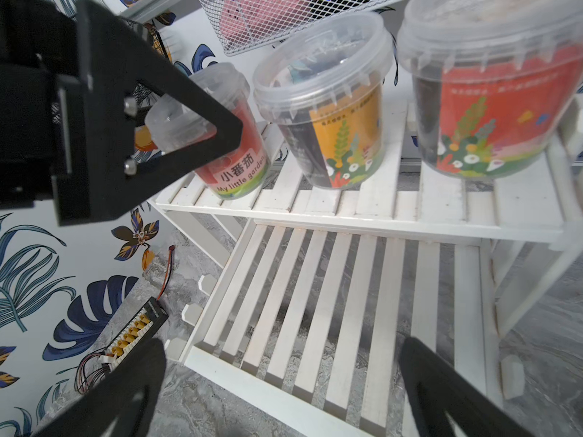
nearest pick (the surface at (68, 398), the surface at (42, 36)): surface at (42, 36)
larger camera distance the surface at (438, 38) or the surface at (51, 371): surface at (51, 371)
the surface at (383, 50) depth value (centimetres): 10.9
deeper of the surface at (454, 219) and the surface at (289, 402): surface at (289, 402)
